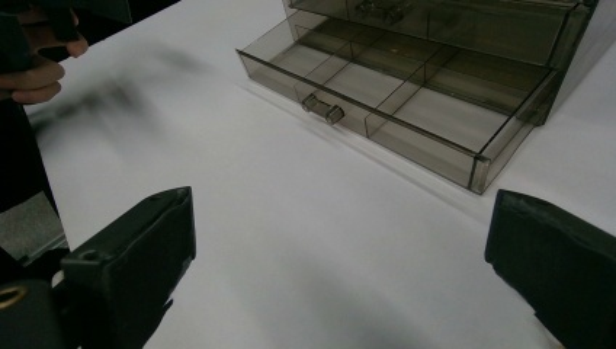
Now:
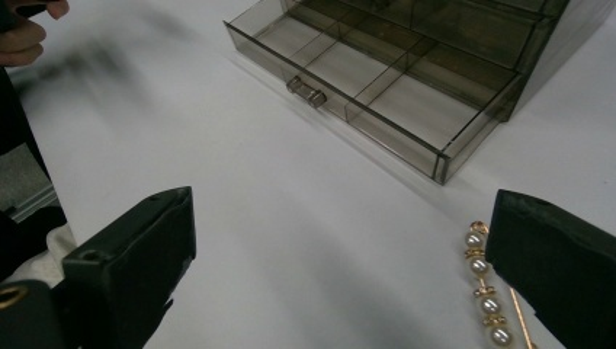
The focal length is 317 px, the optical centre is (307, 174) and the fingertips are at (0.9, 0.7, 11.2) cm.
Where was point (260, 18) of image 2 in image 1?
[272, 45]
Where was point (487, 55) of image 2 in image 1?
[515, 55]
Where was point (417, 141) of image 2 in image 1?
[449, 146]
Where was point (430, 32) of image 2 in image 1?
[450, 40]
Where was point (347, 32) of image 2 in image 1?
[360, 53]
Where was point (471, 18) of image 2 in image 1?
[494, 18]
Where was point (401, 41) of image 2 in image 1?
[417, 55]
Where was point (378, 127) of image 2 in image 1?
[401, 139]
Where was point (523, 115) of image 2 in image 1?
[560, 118]
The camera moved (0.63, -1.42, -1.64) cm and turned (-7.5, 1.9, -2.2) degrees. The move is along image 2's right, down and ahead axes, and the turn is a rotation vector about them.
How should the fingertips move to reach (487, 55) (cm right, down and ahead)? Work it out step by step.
Match in image 1: (515, 55)
Lens distortion: small
Without the rotation = (515, 55) rotated by (7.5, -1.9, 2.2) degrees = (517, 17)
Parallax in y = 17 − 55 = -38 px
Pixels from centre = 17 − 174 = -157 px
Depth = (focal length × move down − pixels from centre × move ahead) / parallax = (317 × (-1.42) − (-157) × (-1.64)) / (-38) = (-450.14 − 257.48) / (-38) = -707.62 / (-38) = 18.6 cm
Right of the camera = (x − centre x) × depth / focal length = (487 − 307) × 18.6 / 317 = 10.6 cm
Down from the camera = (y − centre y) × depth / focal length = (55 − 174) × 18.6 / 317 = -7.0 cm
From the fingertips = (right, down, depth) − fingertips = (10.6, -7.0, 18.6) − (0.9, 0.7, 11.2) = (9.7, -7.7, 7.4) cm
Is that point where the fingertips would close? no
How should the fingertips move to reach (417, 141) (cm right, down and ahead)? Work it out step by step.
Match in image 1: (449, 146)
Lens distortion: small
Without the rotation = (449, 146) rotated by (7.5, -1.9, 2.2) degrees = (441, 110)
Parallax in y = 110 − 141 = -31 px
Pixels from centre = 110 − 174 = -64 px
Depth = (focal length × move down − pixels from centre × move ahead) / parallax = (317 × (-1.42) − (-64) × (-1.64)) / (-31) = (-450.14 − 104.96) / (-31) = -555.1 / (-31) = 17.9 cm
Right of the camera = (x − centre x) × depth / focal length = (417 − 307) × 17.9 / 317 = 6.2 cm
Down from the camera = (y − centre y) × depth / focal length = (141 − 174) × 17.9 / 317 = -1.9 cm
From the fingertips = (right, down, depth) − fingertips = (6.2, -1.9, 17.9) − (0.9, 0.7, 11.2) = (5.3, -2.6, 6.7) cm
Is that point where the fingertips would close? no
